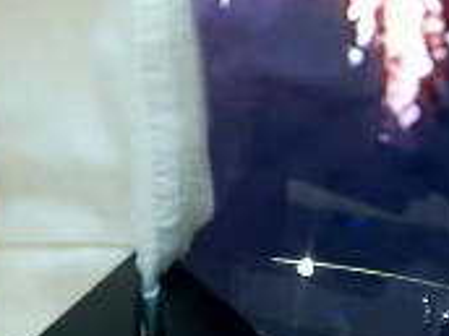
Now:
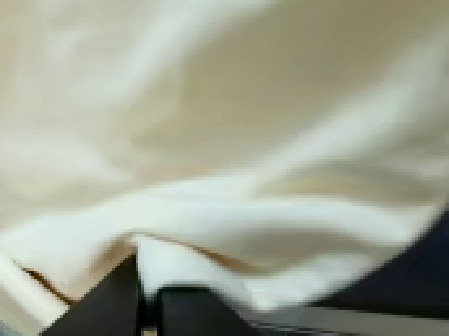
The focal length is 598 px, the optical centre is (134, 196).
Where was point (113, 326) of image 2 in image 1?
on the gripper
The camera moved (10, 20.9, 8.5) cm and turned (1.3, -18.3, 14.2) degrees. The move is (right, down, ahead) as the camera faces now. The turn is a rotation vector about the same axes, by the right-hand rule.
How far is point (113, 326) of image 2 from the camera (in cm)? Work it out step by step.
In image 1: it moves with the camera, so can't triangulate
Estimated depth: about 11.7 cm
